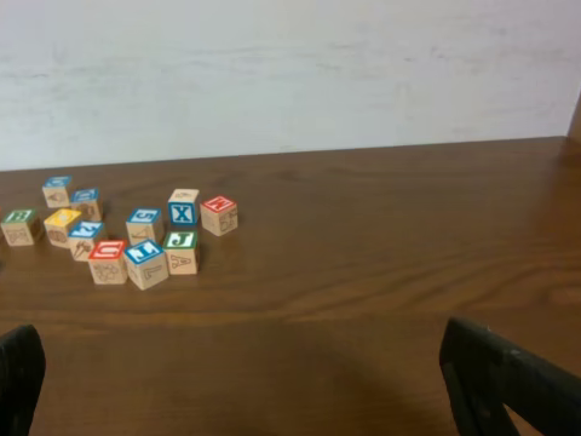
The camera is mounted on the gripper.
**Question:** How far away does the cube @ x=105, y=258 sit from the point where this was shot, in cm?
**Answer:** about 35.9 centimeters

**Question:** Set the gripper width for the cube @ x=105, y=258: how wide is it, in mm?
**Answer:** about 34 millimeters

